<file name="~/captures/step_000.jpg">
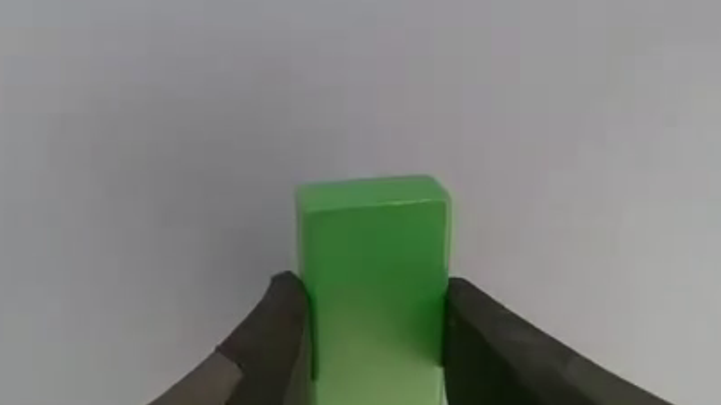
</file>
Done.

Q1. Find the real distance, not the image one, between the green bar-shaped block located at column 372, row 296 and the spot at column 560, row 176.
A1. Measured point to point, the green bar-shaped block located at column 372, row 296 and the spot at column 560, row 176 are 5.5 centimetres apart.

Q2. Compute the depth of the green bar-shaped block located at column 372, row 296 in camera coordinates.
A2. From the lens, the green bar-shaped block located at column 372, row 296 is about 9.8 centimetres away.

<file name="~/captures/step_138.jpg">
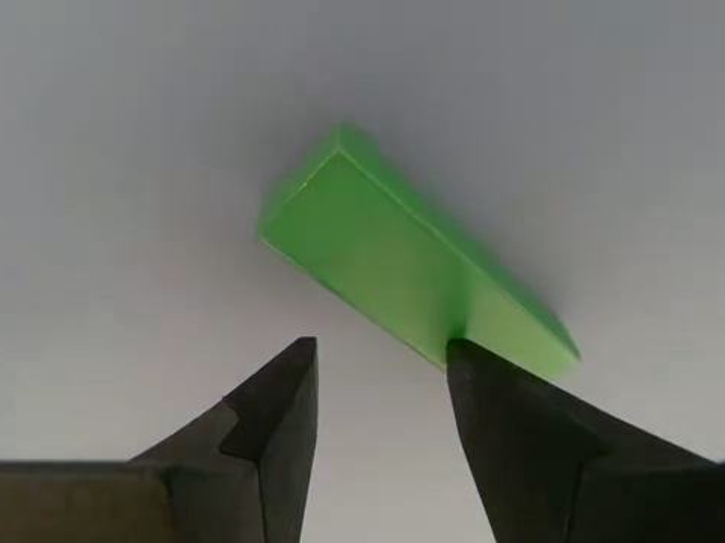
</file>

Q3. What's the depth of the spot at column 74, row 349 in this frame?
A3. From the lens, the spot at column 74, row 349 is about 12.6 centimetres away.

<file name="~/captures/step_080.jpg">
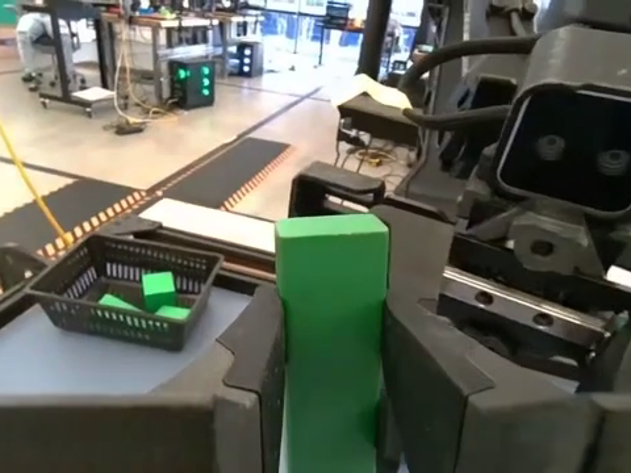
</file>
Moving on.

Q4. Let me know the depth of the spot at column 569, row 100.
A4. The z-distance from the camera to the spot at column 569, row 100 is 11.6 centimetres.

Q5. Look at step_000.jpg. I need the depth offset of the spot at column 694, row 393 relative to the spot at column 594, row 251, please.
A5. Seen from the camera, the spot at column 694, row 393 lies further off than the spot at column 594, row 251 by about 2.4 centimetres.

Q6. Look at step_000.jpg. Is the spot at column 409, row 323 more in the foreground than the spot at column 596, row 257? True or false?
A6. true

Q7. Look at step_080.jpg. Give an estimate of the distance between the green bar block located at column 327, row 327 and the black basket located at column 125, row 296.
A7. The direct distance between the green bar block located at column 327, row 327 and the black basket located at column 125, row 296 works out to 41.0 centimetres.

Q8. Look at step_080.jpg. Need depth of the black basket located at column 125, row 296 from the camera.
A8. Looking through the camera, the black basket located at column 125, row 296 is about 45.1 centimetres away.

